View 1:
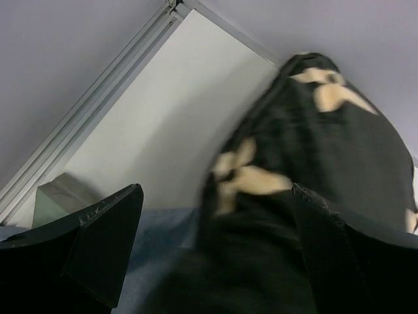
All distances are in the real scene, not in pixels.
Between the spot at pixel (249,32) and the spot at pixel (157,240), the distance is 492 mm.
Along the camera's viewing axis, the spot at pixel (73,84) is 473 mm out.
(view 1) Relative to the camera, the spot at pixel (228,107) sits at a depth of 549 mm.
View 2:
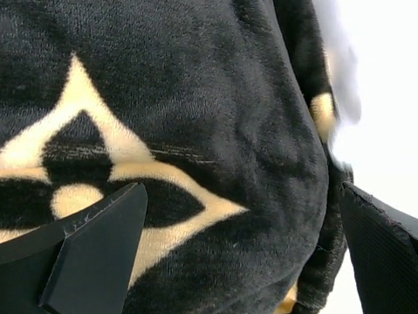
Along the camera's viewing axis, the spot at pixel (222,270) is 182 mm out.
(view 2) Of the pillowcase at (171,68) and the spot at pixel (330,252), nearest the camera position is the pillowcase at (171,68).
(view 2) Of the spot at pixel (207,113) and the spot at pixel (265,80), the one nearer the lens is the spot at pixel (207,113).
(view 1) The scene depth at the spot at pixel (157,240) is 433 mm.
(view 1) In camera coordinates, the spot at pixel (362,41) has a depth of 464 mm.
